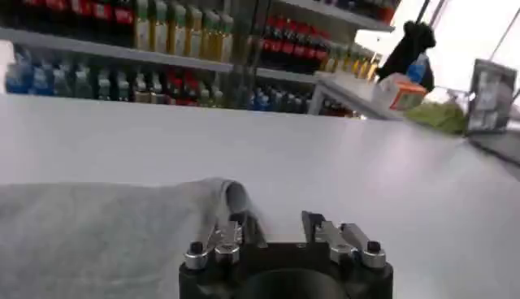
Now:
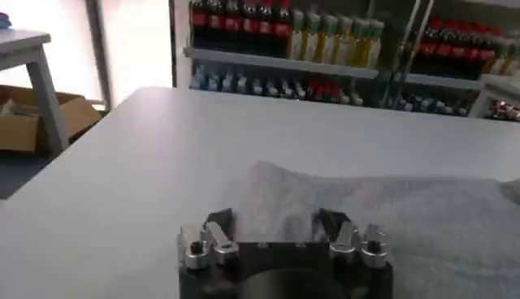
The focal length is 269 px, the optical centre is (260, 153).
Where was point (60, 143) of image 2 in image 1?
out of view
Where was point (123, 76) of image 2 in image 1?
out of view
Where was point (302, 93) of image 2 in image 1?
[158, 86]
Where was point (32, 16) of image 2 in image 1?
out of view
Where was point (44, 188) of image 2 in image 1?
out of view
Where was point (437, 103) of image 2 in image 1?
[289, 95]
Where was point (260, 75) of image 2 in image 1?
[110, 66]
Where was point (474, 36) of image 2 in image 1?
[311, 38]
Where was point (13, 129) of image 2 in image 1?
out of view
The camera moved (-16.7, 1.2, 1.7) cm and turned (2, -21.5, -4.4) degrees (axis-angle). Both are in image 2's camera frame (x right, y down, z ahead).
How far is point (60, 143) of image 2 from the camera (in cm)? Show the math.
Same point in image 1: out of view, so can't triangulate
Depth by eye ≈ 93.3 cm
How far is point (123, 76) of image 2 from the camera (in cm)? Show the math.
Same point in image 1: out of view, so can't triangulate
Depth by eye ≈ 184.6 cm
